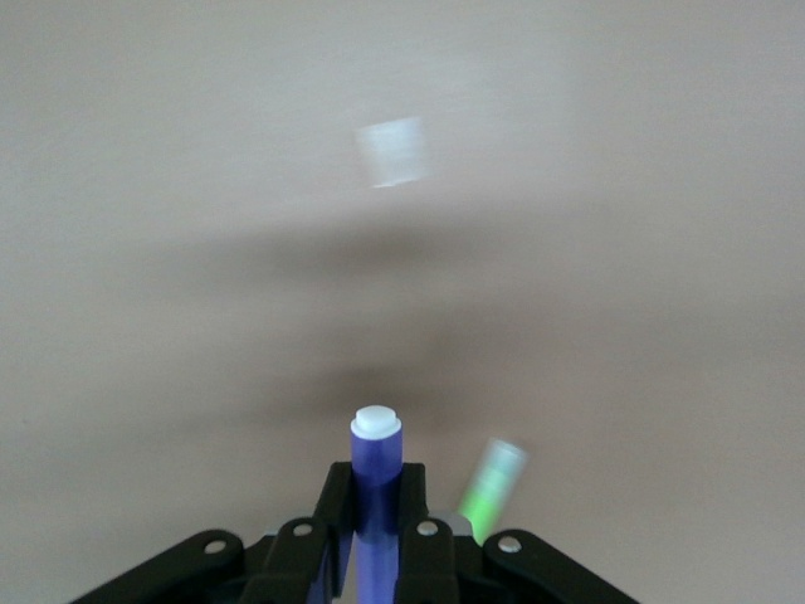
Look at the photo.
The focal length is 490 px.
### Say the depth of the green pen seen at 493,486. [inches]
Roughly 11.5 in from the viewpoint.

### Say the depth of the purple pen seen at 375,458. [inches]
Roughly 5.7 in from the viewpoint.

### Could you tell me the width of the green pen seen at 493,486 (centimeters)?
It measures about 2.5 cm.

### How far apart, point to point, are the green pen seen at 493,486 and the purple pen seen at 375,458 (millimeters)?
Around 170 mm.

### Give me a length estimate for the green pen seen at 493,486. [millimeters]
Looks like 58 mm.

